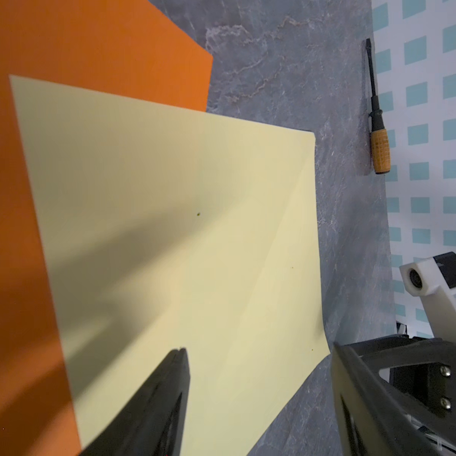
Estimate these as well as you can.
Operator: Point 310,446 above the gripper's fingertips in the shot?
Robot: no
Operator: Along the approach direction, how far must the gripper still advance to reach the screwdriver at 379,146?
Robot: 28.6 centimetres
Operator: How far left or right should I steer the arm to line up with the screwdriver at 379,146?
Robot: 16.5 centimetres to the right
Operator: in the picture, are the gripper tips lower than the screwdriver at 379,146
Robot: yes
